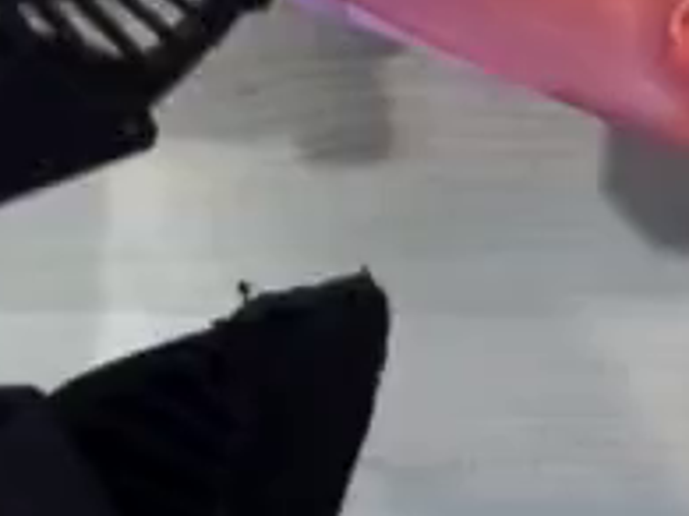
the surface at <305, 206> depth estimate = 39.1 cm.
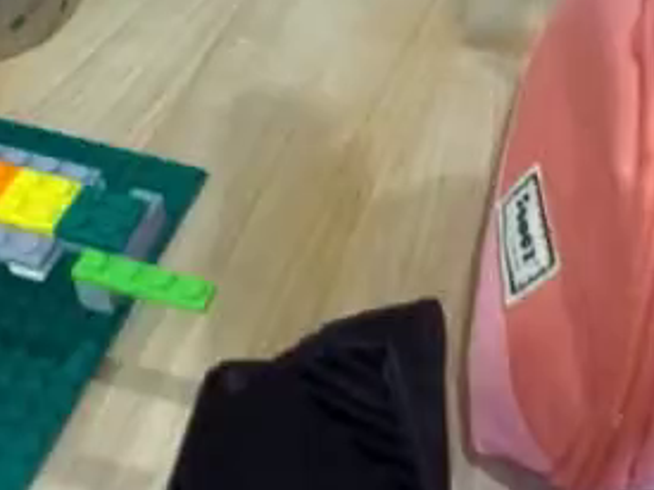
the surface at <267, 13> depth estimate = 36.7 cm.
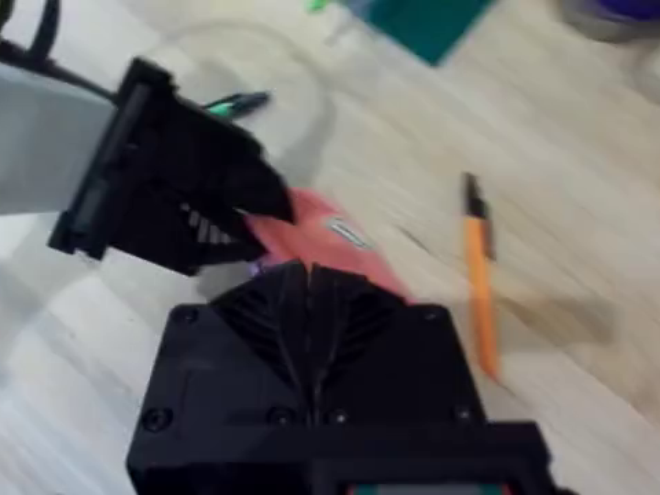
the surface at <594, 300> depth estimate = 36.0 cm.
